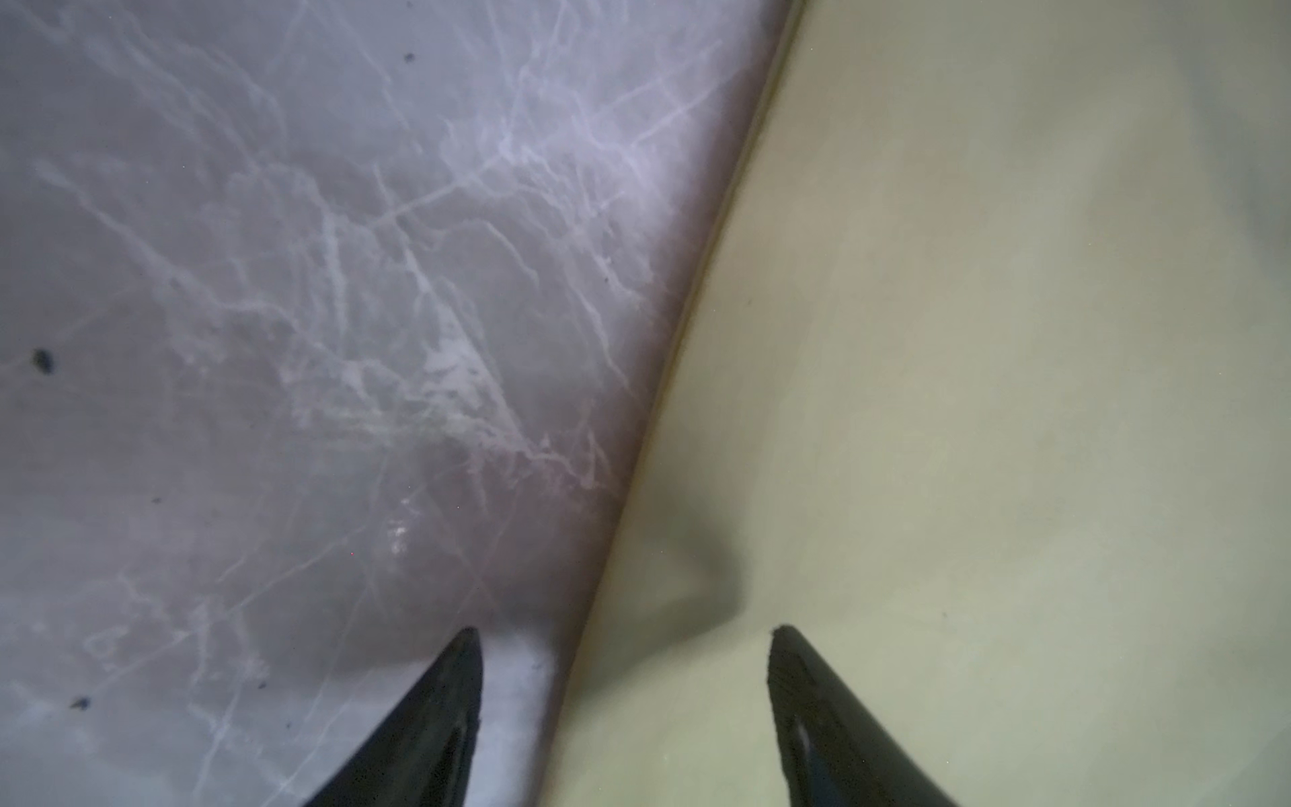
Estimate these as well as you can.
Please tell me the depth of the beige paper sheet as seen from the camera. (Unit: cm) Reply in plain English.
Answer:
Looks like 10.0cm.
